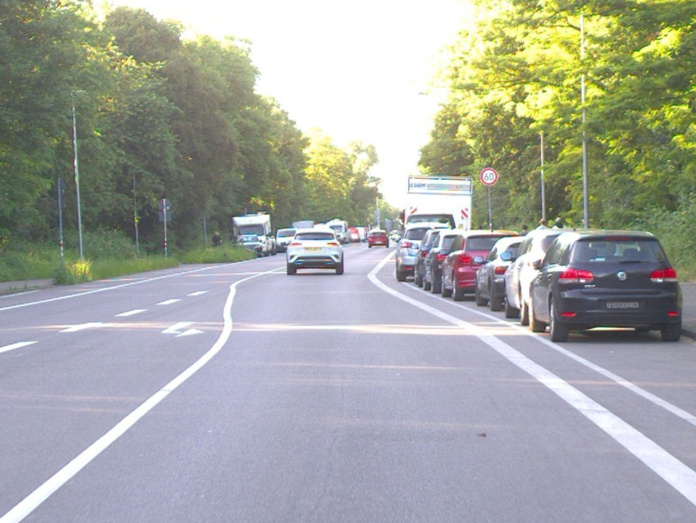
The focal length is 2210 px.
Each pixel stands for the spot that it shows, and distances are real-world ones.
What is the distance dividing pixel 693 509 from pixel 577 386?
29.9ft

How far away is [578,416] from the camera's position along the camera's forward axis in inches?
701

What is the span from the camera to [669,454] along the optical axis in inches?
586

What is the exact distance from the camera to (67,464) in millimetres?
14416

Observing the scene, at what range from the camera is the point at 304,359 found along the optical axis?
25225 mm

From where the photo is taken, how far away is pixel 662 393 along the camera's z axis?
20.1m

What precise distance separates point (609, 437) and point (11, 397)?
6.28 m

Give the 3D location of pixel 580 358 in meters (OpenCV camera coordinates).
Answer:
(2.66, 1.11, 25.28)

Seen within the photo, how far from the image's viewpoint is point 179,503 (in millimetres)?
12304

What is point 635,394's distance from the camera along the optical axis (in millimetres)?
20245

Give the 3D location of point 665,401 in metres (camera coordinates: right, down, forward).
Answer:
(2.78, 1.22, 19.37)

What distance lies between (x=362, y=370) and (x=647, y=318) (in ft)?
21.8

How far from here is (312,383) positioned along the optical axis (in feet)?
70.4

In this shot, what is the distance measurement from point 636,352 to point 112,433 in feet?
37.3

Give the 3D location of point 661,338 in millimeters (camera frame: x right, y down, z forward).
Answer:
(4183, 1017, 29448)

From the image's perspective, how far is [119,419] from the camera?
17634 millimetres
